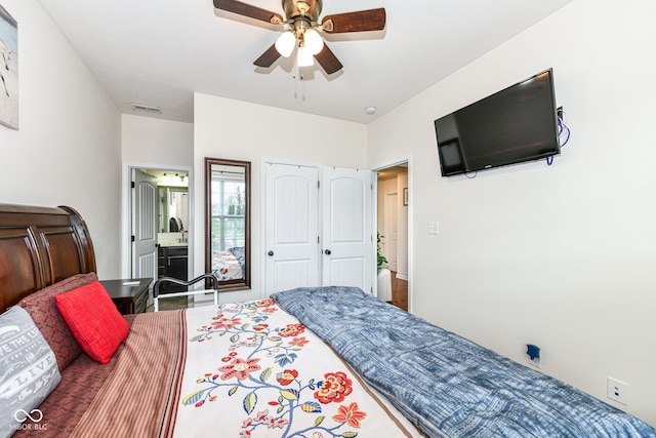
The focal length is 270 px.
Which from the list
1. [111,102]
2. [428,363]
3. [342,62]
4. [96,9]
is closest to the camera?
[428,363]

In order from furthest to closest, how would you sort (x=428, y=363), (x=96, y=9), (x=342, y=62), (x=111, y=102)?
(x=111, y=102), (x=342, y=62), (x=96, y=9), (x=428, y=363)

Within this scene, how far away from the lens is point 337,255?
12.2 feet

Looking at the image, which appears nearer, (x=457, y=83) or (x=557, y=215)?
(x=557, y=215)

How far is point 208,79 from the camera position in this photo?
2797mm

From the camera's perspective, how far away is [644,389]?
1525mm

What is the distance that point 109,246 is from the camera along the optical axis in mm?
3143

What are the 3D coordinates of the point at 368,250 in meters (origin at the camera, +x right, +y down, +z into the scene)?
(0.58, 0.46, 3.95)

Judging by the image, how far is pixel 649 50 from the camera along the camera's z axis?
4.96 feet

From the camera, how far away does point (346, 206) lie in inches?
150

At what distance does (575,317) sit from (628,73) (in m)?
1.51

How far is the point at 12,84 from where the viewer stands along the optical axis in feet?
4.84

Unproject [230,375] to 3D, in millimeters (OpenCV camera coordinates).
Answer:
(-384, 615, 1077)

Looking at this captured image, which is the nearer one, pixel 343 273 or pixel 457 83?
pixel 457 83

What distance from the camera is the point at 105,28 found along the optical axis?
2.04m

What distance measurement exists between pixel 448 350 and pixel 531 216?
4.60 ft

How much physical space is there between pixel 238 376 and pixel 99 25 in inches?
102

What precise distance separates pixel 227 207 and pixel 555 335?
3.17 meters

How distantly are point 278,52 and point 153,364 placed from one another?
6.49ft

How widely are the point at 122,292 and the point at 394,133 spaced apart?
10.5 feet

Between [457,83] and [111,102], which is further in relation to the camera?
[111,102]

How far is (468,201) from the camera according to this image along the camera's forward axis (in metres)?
2.53

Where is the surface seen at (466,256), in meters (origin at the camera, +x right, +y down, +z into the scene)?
(1.28, 0.35, 2.53)
